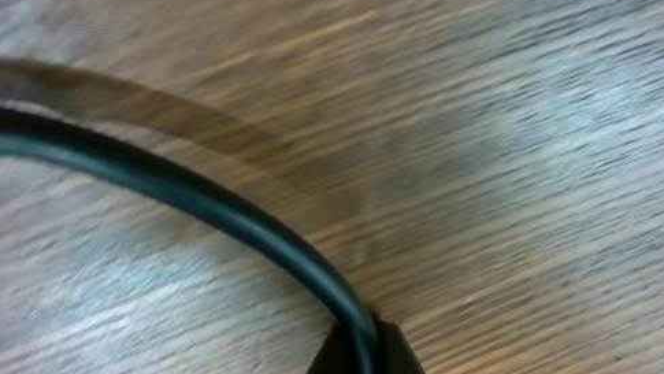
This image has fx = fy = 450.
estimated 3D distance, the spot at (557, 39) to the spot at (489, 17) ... 1.3cm
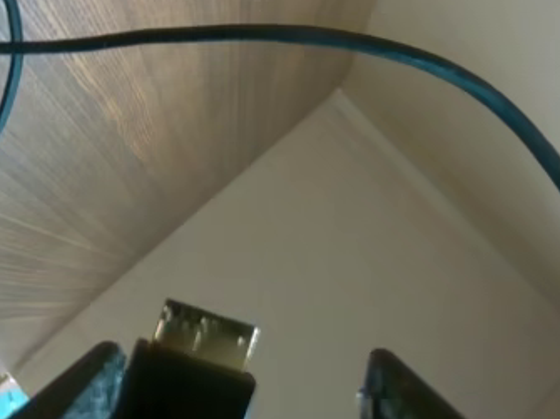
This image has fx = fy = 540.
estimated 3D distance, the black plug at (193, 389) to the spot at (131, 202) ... 60.3cm
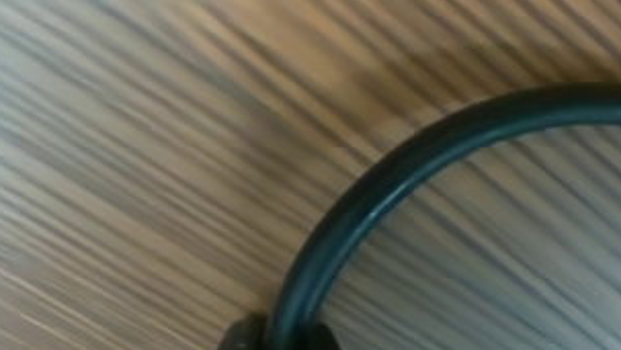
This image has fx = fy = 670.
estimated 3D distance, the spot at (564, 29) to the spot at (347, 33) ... 2.9cm
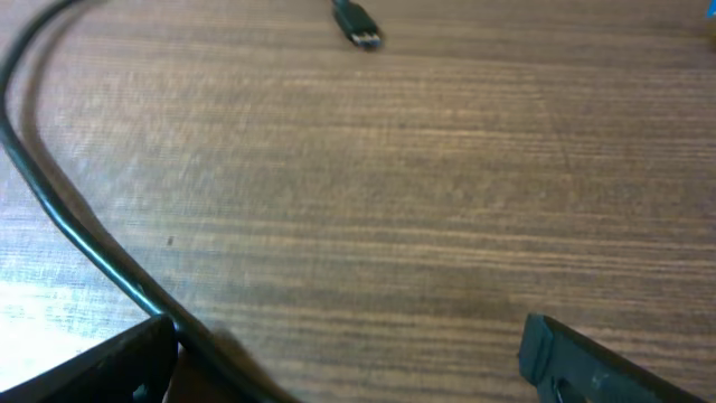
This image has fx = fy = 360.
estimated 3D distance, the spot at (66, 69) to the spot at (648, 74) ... 25.9cm
